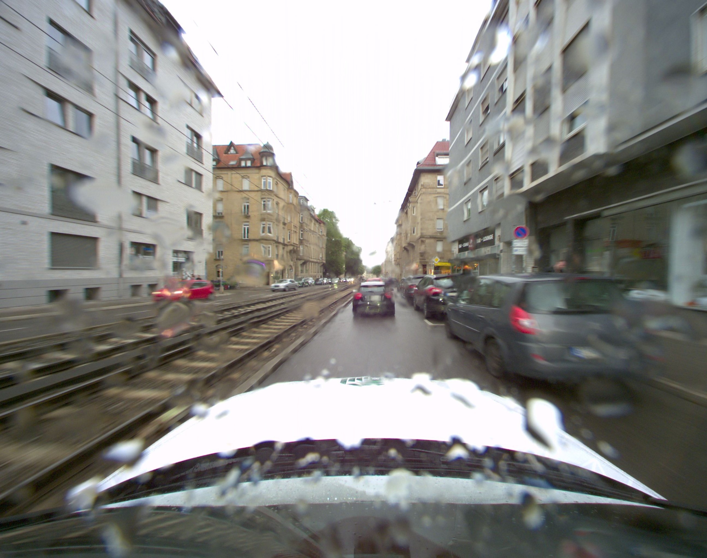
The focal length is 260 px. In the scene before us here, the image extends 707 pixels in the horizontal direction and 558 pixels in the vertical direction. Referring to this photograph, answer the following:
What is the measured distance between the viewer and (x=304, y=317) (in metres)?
11.1

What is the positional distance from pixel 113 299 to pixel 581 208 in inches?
948

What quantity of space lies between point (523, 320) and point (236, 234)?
43.4m

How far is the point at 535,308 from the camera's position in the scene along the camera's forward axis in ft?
11.4

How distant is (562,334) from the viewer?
3.21 meters

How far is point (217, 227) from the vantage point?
41848mm

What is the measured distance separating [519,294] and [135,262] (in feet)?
74.5

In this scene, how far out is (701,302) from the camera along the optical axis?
214 inches

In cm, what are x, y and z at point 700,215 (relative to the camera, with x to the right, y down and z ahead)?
(928, -166, 718)

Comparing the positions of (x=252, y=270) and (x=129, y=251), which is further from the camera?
(x=252, y=270)

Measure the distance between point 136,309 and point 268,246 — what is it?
28.5m

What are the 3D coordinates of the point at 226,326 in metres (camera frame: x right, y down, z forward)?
(-4.12, 1.52, 8.24)

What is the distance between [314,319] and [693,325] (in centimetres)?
995

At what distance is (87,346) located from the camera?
6.30 meters

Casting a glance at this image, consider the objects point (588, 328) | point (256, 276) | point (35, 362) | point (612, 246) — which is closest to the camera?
point (588, 328)

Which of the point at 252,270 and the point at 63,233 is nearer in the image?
the point at 63,233

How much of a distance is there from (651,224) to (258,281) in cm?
4106

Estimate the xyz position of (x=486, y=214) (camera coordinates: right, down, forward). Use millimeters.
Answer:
(7675, -3729, 15845)

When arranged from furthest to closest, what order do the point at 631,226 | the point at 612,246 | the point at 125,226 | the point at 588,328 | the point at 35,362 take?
the point at 125,226 → the point at 631,226 → the point at 612,246 → the point at 35,362 → the point at 588,328

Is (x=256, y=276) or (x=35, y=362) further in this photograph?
(x=256, y=276)

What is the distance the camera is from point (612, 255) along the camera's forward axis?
799cm

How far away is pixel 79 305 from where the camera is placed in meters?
13.6

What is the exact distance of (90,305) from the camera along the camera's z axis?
13.9 meters
